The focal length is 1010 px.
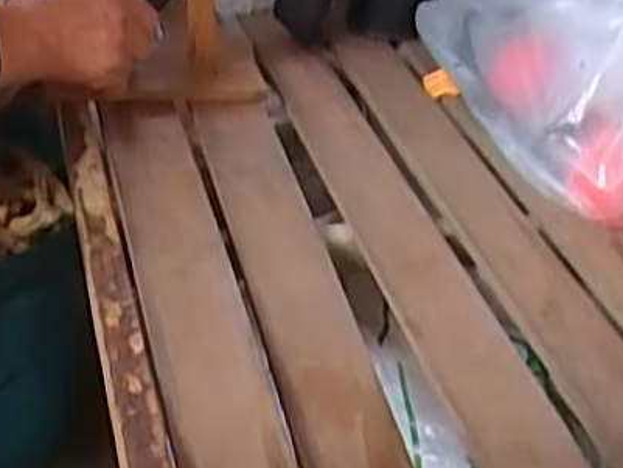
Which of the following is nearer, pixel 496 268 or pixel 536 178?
pixel 496 268

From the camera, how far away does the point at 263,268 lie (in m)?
0.636

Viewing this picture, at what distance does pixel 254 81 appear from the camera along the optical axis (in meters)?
0.826

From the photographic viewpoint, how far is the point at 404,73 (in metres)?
0.966

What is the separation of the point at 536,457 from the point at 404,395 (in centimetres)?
29.6

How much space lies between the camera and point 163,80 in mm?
812

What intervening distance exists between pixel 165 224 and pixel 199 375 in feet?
0.466

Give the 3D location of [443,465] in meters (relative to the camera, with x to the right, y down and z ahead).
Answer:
(0.106, 0.186, 0.805)

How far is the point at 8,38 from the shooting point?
2.187ft

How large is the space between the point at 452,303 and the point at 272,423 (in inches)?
6.14

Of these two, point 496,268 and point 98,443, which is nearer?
point 496,268

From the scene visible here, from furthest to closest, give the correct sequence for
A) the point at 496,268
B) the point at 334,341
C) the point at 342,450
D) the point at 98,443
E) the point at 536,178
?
the point at 98,443, the point at 536,178, the point at 496,268, the point at 334,341, the point at 342,450

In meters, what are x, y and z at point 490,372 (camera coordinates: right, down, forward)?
(0.104, 0.081, 0.585)

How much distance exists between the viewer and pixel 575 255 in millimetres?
735

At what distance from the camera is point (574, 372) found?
597 mm

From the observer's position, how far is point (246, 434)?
51.9 cm

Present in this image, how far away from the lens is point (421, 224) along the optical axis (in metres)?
0.702

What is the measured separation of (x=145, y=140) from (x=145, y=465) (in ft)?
1.031

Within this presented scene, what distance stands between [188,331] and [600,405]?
0.240m

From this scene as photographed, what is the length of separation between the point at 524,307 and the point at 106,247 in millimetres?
272

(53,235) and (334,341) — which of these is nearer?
(334,341)

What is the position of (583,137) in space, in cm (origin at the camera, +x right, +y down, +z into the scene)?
(19.9, -7.1, 72.8)

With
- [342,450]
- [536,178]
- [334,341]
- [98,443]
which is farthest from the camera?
[98,443]
